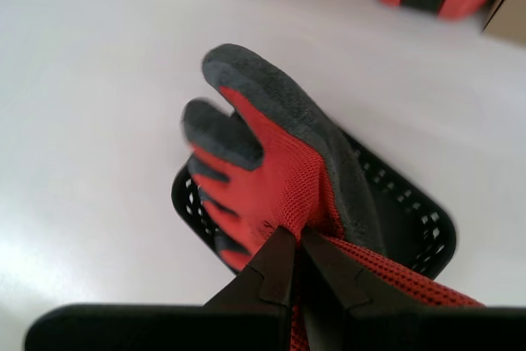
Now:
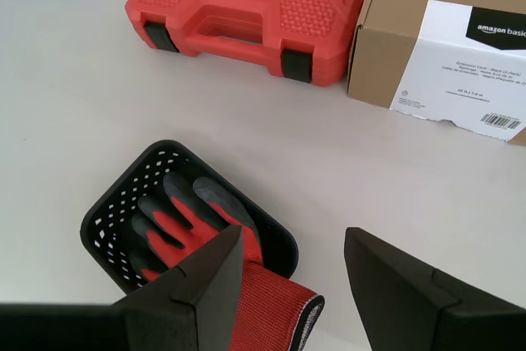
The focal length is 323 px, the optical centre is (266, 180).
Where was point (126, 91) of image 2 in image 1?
[196, 20]
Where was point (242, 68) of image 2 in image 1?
out of view
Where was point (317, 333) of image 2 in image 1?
hidden
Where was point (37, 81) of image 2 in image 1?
[91, 5]
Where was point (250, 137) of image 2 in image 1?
[352, 80]
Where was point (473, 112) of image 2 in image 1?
out of view
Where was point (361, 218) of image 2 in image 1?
[495, 187]
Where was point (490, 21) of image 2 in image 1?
out of view
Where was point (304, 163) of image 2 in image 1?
[422, 115]
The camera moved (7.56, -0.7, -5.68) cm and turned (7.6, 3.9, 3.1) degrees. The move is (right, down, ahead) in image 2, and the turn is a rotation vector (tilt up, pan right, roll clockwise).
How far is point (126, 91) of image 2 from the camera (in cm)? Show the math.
Same point in image 1: (196, 20)
Lens distortion: small
Corrected for the turn = (196, 20) rotated by (-7.6, -3.9, -3.1) degrees = (170, 72)
Shift in x = 170 − 126 = 44 px
Pixels from centre = 170 − 266 = -96 px
Depth = (focal length × move right − pixels from centre × move ahead) / shift = (323 × 7.56 − (-96) × (-5.68)) / 44 = (2441.88 − 545.28) / 44 = 1896.6 / 44 = 43.1 cm
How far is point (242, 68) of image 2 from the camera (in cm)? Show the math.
Same point in image 1: out of view, so can't triangulate
Depth by eye ≈ 40.7 cm
